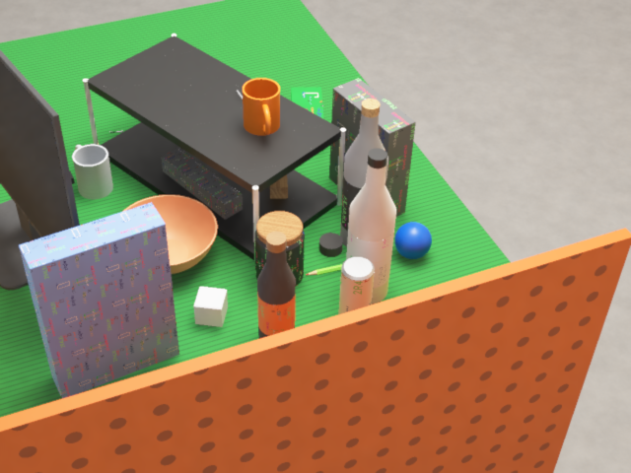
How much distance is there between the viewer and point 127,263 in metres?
1.410

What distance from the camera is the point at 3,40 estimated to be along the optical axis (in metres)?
3.491

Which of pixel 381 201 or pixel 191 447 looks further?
pixel 381 201

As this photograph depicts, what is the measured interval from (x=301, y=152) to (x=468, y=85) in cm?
178.2

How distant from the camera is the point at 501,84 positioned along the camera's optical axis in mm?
3369

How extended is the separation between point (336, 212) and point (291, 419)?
57.1cm

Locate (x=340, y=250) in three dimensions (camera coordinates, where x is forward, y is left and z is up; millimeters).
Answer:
(1772, -46, -26)

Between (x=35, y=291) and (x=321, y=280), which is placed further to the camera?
(x=321, y=280)

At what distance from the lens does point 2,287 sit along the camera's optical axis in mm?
1691

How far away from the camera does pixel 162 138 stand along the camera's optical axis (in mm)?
1986

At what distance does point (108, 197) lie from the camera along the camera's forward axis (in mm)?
1876

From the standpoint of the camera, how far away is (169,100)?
1.811 meters

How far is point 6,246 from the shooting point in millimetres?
1756

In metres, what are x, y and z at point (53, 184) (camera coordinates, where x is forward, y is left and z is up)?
(1.442, 0.386, 0.076)

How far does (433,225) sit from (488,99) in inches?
61.81

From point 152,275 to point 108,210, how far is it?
43.9 cm
